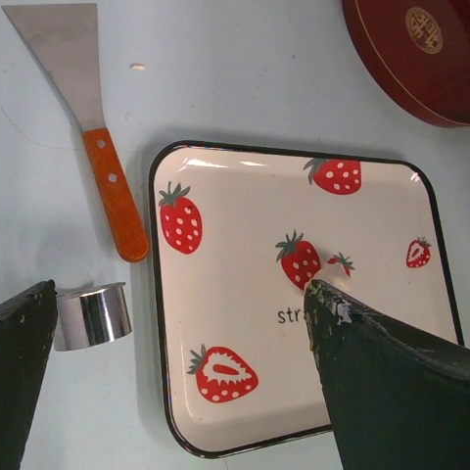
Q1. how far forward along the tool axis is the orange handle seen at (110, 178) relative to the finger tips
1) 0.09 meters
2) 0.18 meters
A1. 2

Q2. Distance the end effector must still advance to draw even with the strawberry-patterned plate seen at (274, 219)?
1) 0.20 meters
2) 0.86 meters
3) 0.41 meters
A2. 1

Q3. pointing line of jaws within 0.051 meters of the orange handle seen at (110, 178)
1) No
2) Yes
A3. 1

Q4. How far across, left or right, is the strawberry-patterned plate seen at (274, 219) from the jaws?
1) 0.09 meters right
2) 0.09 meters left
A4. 1

